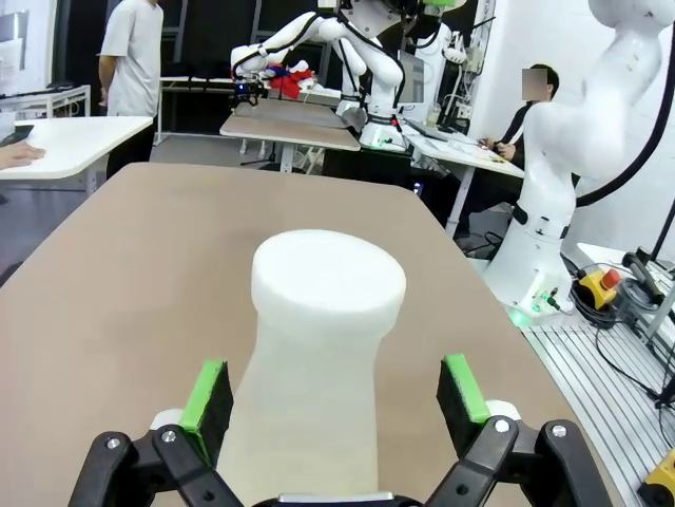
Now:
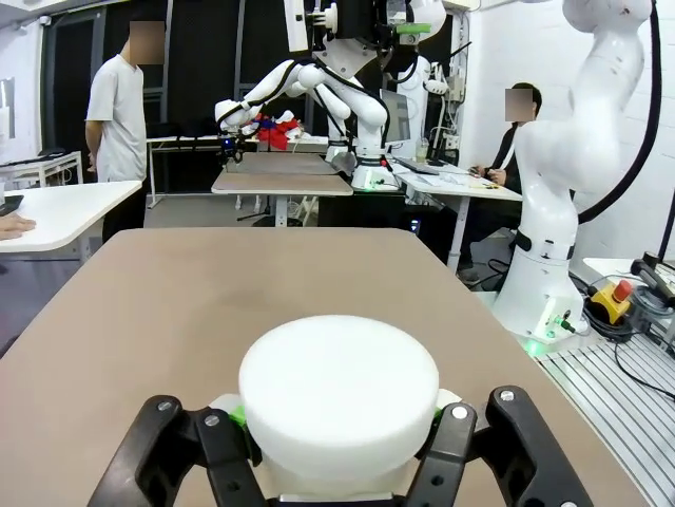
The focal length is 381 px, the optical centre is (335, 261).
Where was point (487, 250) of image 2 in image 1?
[486, 223]
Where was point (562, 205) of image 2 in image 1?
[562, 186]
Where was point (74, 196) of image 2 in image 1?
[85, 128]
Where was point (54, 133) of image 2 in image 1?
[64, 66]
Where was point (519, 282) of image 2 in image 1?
[511, 253]
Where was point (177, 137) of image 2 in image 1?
[189, 78]
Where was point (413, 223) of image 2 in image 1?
[416, 186]
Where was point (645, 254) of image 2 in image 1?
[639, 249]
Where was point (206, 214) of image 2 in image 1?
[210, 156]
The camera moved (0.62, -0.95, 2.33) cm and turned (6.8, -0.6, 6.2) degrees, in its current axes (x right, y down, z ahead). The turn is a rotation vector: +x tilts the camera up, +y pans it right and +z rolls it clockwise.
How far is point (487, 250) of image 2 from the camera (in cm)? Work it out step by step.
Match in image 1: (486, 223)
Lens distortion: too large to triangulate
Depth by eye ≈ 289.8 cm
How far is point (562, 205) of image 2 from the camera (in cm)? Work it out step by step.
Match in image 1: (562, 186)
Lens distortion: too large to triangulate
Depth by eye ≈ 57.9 cm
